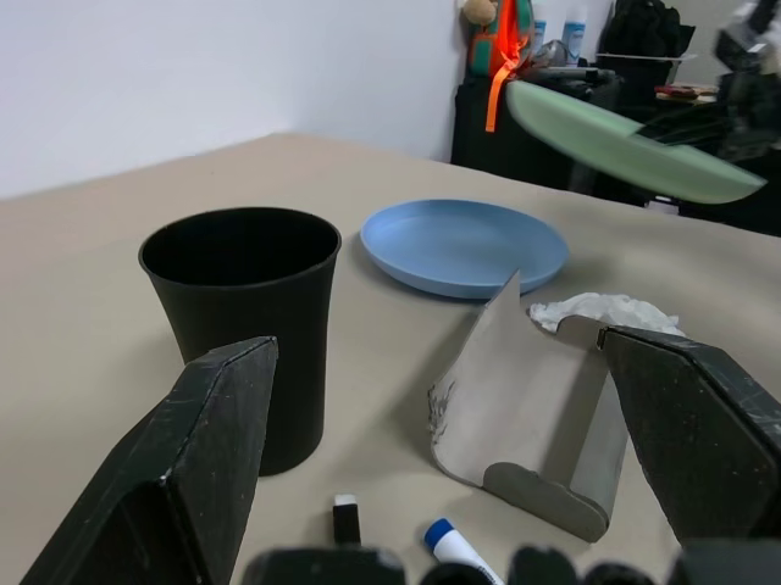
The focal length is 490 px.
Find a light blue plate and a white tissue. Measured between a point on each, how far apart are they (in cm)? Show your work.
Light blue plate: pixel (446, 246), depth ≈ 46.4 cm
White tissue: pixel (614, 310), depth ≈ 36.0 cm
Offset across the image ≈ 12.8 cm
Depth offset = 46.4 - 36.0 = 10.4 cm
Distance = √(offset across the image² + depth offset²) = √(12.8² + 10.4²) = 16.5 cm
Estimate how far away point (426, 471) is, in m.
0.25
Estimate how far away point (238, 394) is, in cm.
7.9
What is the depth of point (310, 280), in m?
0.19
